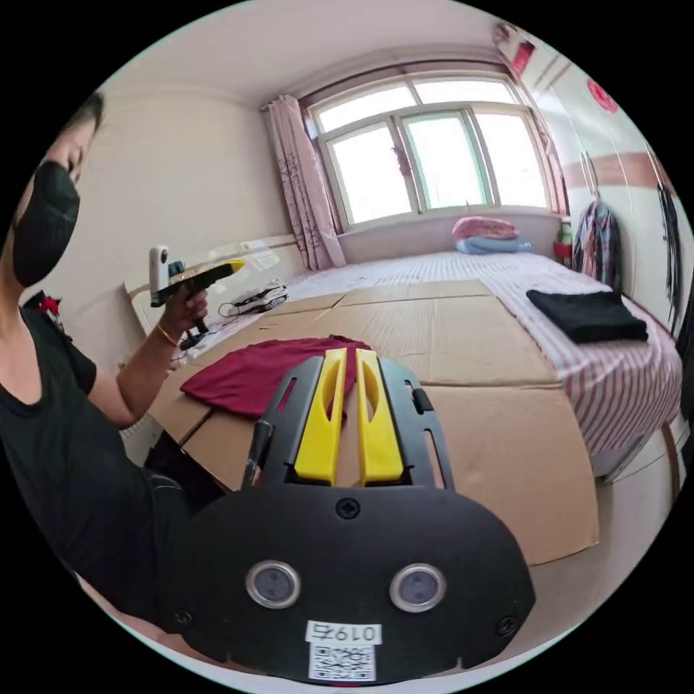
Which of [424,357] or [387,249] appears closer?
[424,357]

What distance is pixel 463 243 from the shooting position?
2.091 metres

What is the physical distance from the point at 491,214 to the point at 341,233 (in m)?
2.633

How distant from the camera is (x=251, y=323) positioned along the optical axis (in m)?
1.477

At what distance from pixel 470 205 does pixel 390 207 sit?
142.2 centimetres

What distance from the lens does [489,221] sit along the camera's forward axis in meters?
1.844

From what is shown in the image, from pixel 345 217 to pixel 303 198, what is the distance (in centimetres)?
89.1

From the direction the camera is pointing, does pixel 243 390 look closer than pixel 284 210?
Yes

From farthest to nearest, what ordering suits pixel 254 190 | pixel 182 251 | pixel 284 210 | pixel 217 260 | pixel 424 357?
pixel 284 210 > pixel 254 190 > pixel 217 260 > pixel 182 251 > pixel 424 357

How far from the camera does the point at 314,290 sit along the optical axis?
82.60 inches

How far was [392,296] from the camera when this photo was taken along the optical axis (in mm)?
1164

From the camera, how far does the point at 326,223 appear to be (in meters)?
3.126

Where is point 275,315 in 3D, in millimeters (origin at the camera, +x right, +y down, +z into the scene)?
(-553, -271, 1505)

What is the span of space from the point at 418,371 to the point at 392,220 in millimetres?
3540

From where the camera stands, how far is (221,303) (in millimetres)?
2006

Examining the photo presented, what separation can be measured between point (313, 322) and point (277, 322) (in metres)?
0.354

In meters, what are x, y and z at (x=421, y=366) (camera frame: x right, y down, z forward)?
(0.195, 0.043, 0.511)

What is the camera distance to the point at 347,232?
3475 mm

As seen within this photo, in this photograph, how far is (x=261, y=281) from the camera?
265.9 centimetres

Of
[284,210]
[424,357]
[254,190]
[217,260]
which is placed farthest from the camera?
[284,210]

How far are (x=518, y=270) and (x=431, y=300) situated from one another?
102.9 cm

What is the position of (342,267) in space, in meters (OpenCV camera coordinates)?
(-0.080, -1.437, 3.329)
